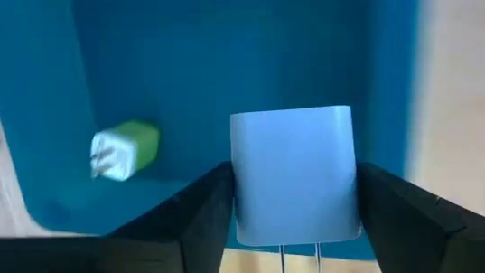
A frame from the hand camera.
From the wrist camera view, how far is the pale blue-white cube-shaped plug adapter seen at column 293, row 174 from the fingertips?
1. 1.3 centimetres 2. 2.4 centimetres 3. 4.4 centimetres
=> 1. 1.3 centimetres
